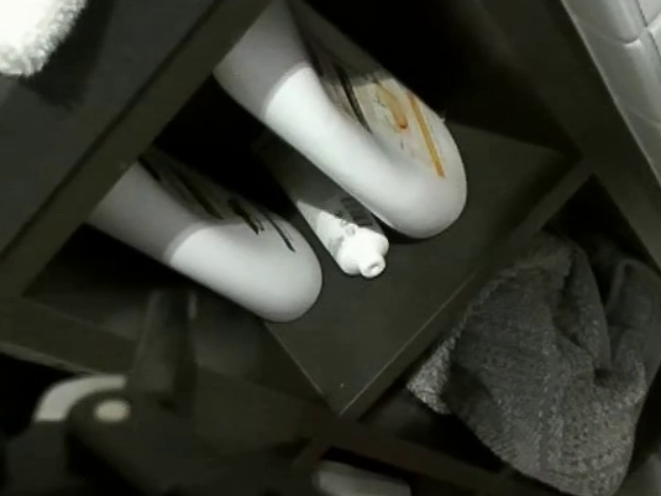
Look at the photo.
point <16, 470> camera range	0.109 metres
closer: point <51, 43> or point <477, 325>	point <51, 43>
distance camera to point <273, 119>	0.372 metres
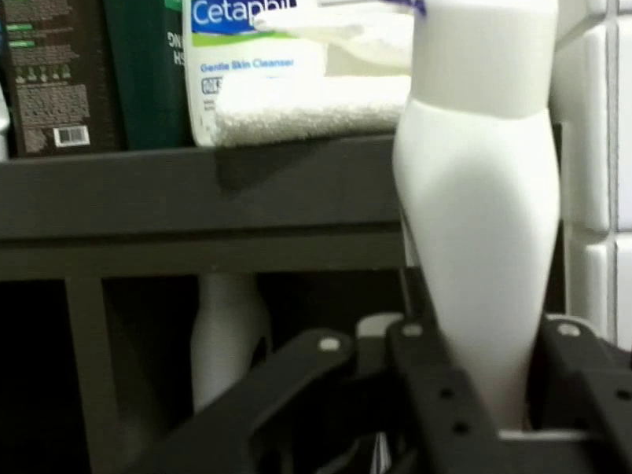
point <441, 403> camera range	0.093 metres
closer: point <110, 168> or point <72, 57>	point <110, 168>
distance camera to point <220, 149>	0.260 metres
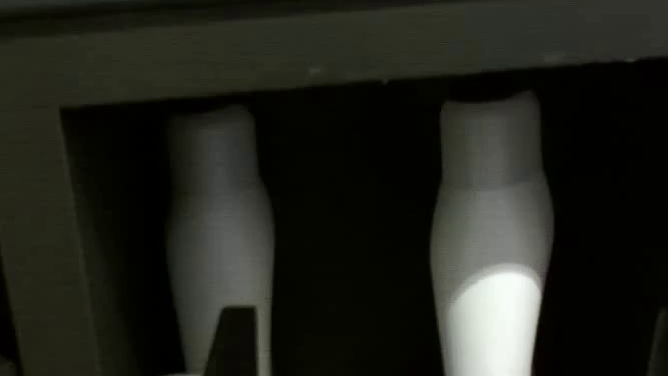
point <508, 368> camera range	0.221 metres
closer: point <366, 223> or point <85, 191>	point <85, 191>
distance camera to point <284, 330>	0.363 metres
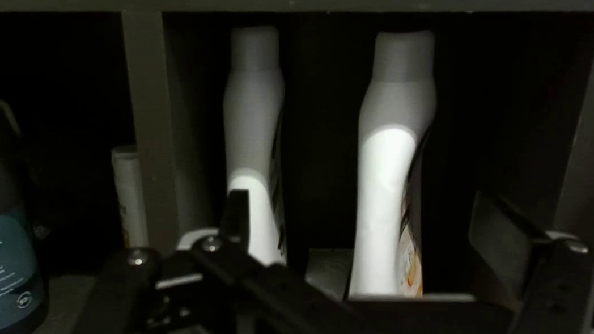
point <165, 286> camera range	0.107 metres
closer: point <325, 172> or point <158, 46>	point <158, 46>
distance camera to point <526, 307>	0.086 metres
